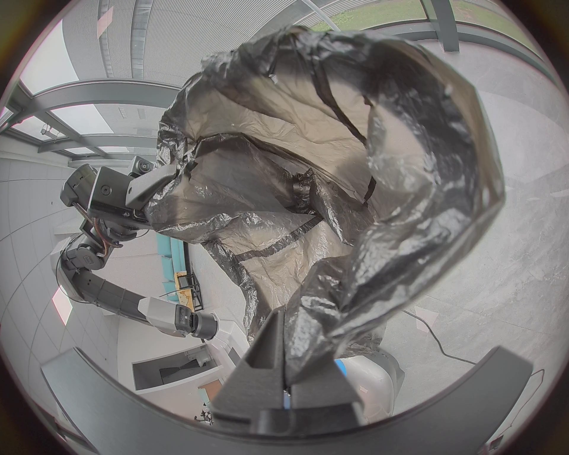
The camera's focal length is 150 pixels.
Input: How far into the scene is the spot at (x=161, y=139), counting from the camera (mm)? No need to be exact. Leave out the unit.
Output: 112
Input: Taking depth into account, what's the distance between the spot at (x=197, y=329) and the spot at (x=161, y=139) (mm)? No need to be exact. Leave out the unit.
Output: 466
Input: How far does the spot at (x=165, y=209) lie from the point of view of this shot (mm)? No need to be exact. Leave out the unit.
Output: 120
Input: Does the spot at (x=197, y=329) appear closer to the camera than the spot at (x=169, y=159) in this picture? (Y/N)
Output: N
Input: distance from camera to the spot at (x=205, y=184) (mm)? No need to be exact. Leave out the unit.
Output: 128
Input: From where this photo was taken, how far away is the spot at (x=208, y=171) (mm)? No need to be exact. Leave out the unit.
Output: 127
